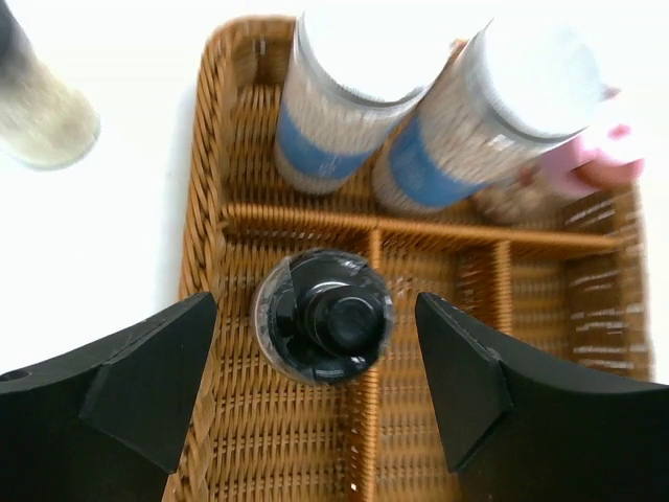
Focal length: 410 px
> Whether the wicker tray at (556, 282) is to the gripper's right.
yes
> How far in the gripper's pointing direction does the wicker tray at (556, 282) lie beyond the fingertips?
10.2 cm
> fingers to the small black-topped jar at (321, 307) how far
0.9 cm
